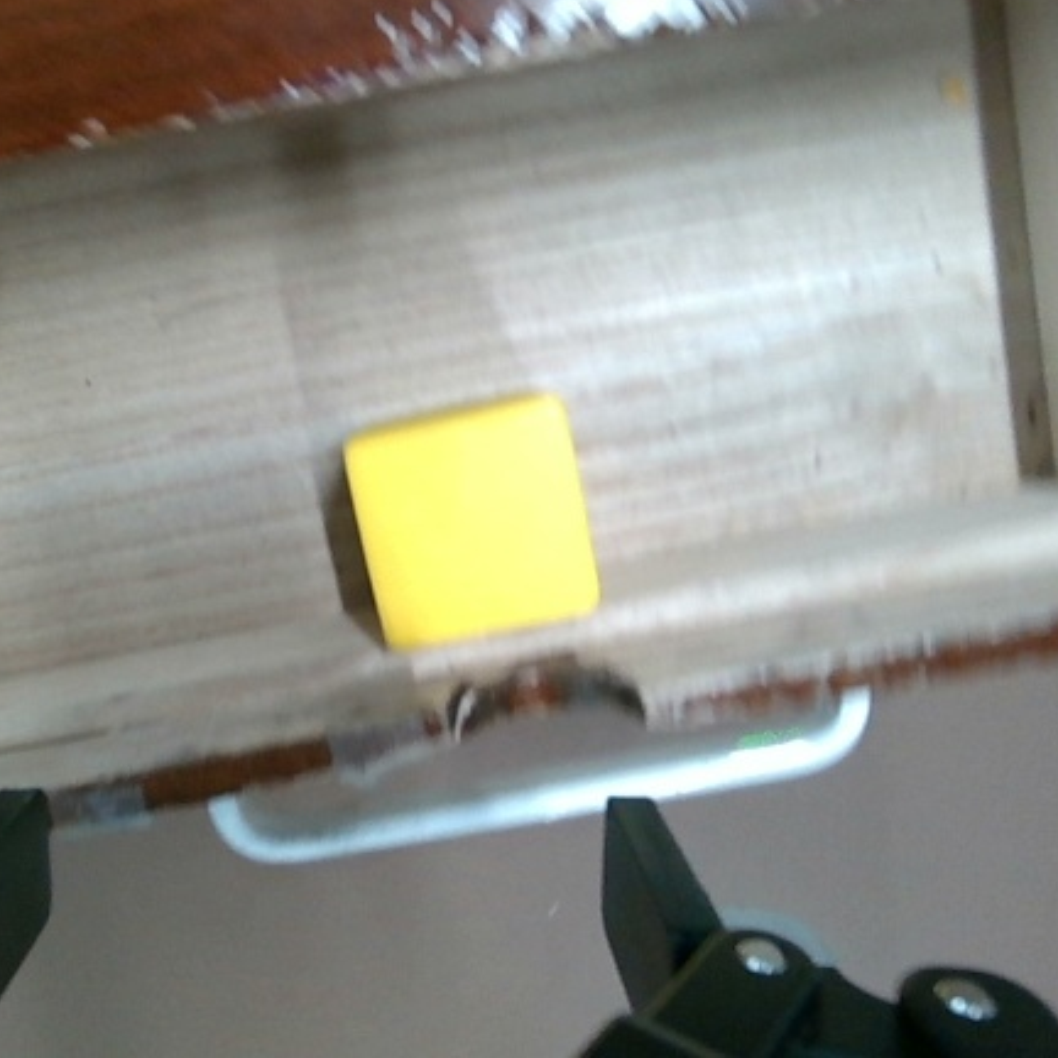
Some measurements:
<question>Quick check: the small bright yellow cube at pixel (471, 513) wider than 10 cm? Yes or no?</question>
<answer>no</answer>
